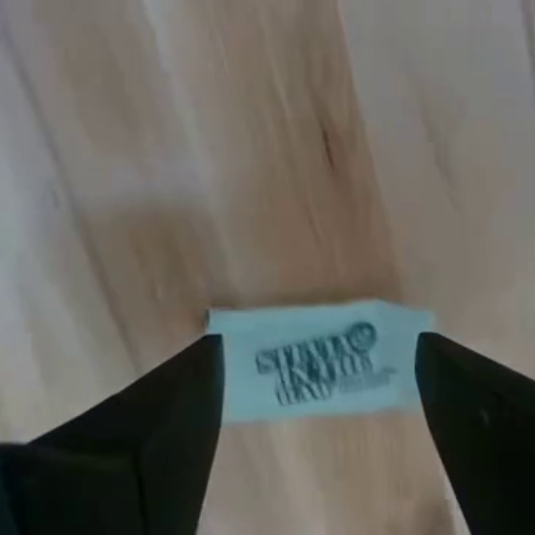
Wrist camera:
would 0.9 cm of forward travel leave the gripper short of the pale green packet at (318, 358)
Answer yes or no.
Yes
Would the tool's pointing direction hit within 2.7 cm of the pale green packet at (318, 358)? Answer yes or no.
Yes
